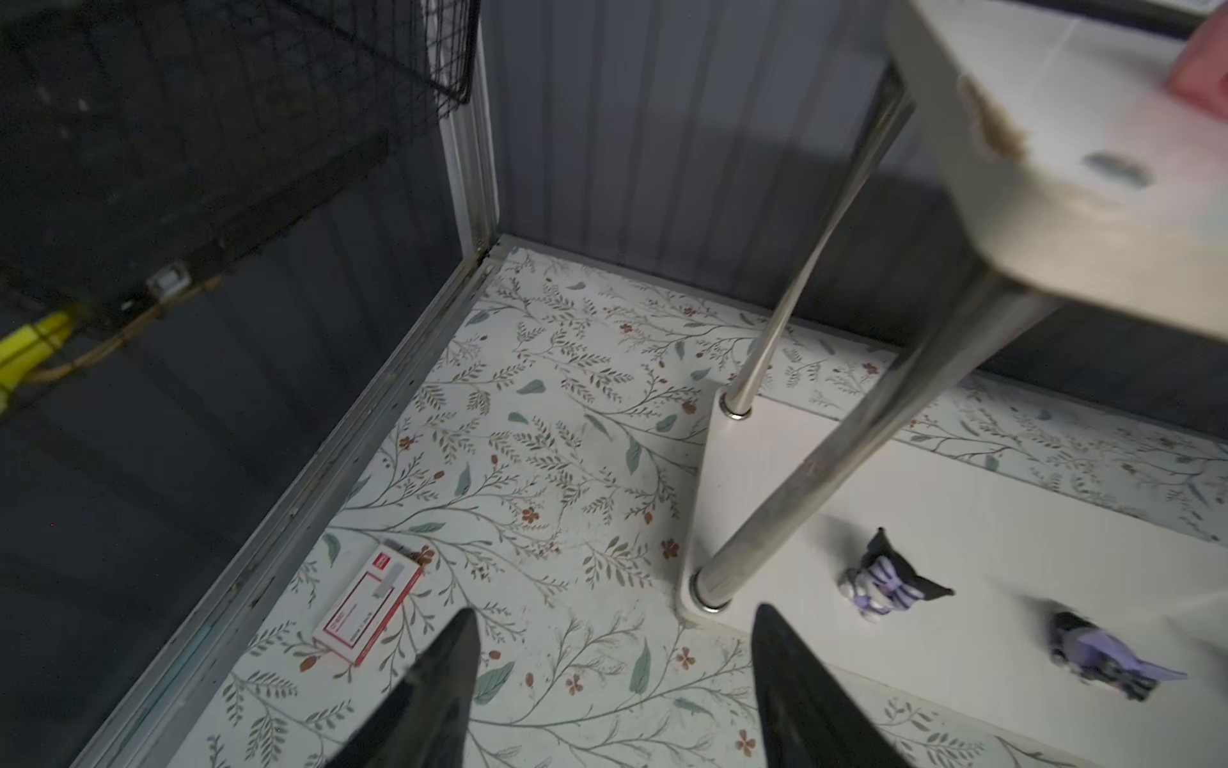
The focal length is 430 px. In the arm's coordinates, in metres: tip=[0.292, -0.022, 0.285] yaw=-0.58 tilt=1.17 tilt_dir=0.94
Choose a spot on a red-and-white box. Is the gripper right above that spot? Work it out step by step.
Red-and-white box: at (369, 611)
Spot straight below the gripper: (568, 733)
Offset right in the picture ≈ -0.151 m
Offset up in the picture ≈ 0.067 m
Picture right, in the arm's axes = (cos(yaw), sin(yaw)) = (cos(-0.58), sin(-0.58)) = (0.836, -0.548)
Picture up, in the arm's axes = (-sin(yaw), cos(yaw)) = (0.548, 0.836)
Move = offset right × picture right + offset up × picture up = -0.151 × (0.836, -0.548) + 0.067 × (0.548, 0.836) = (-0.090, 0.139) m
New position = tip + move = (0.292, -0.022) + (-0.090, 0.139) = (0.202, 0.117) m
Distance to move = √((-0.090)² + 0.139²) = 0.166 m
Lined up (within 0.02 m)? 0.166 ≥ 0.02, so no
